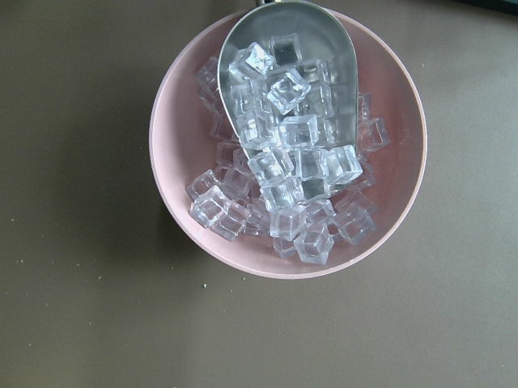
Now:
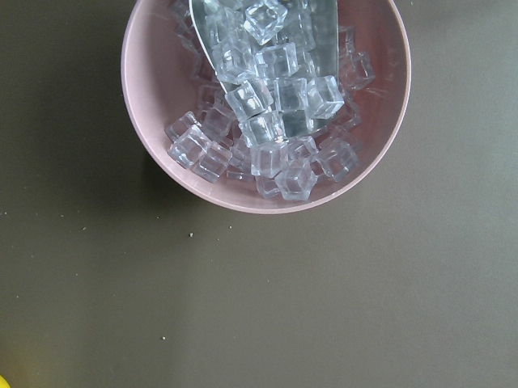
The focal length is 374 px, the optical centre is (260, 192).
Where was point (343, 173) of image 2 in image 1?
[360, 236]
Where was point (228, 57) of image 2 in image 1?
[251, 125]
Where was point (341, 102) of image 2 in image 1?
[360, 171]
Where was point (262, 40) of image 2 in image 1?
[285, 111]
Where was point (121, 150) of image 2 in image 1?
[139, 201]
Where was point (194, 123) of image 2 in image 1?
[215, 183]
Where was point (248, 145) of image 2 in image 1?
[268, 208]
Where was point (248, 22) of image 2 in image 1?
[271, 94]
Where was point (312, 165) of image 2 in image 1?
[329, 227]
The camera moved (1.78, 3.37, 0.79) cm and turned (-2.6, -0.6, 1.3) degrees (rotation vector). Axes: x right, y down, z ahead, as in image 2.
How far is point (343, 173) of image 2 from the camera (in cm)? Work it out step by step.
In image 1: (360, 236)
Lens distortion: small
Without the rotation = (360, 236) rotated by (2.6, 0.6, -1.3) degrees = (365, 217)
Shift in y = 217 − 173 = 44 px
Pixels from centre = 217 − 192 = 25 px
Depth = (focal length × move down − pixels from centre × move ahead) ÷ shift = (374 × 3.37 − 25 × 0.79) ÷ 44 = (1260.38 − 19.75) ÷ 44 = 1240.63 ÷ 44 = 28.2 cm
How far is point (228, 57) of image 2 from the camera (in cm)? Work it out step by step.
In image 1: (251, 125)
Lens distortion: small
Without the rotation = (251, 125) rotated by (2.6, 0.6, -1.3) degrees = (253, 108)
Shift in y = 108 − 57 = 51 px
Pixels from centre = 108 − 192 = -84 px
Depth = (focal length × move down − pixels from centre × move ahead) ÷ shift = (374 × 3.37 − (-84) × 0.79) ÷ 51 = (1260.38 − (-66.36)) ÷ 51 = 1326.74 ÷ 51 = 26.0 cm
